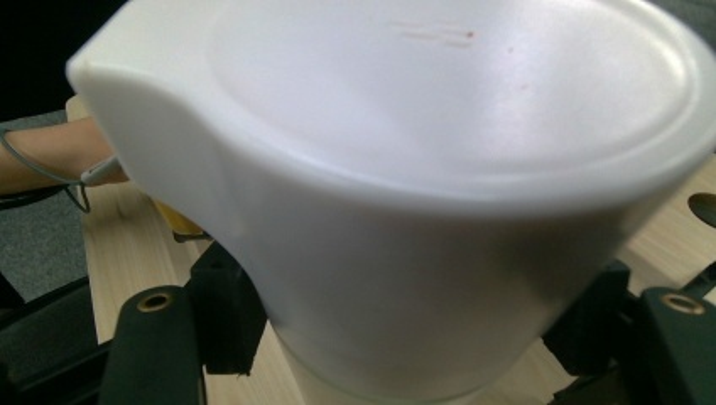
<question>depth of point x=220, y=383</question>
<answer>In camera coordinates, point x=220, y=383 has a depth of 25.9 cm.</answer>
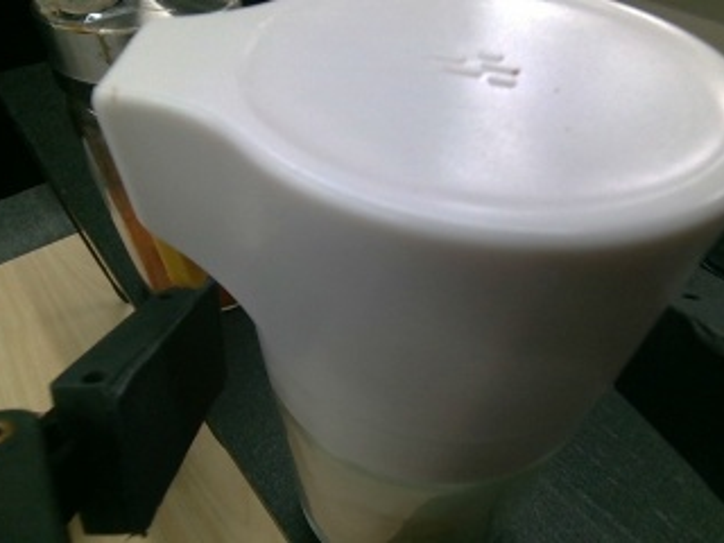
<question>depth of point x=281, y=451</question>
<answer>In camera coordinates, point x=281, y=451 has a depth of 16.6 cm.</answer>
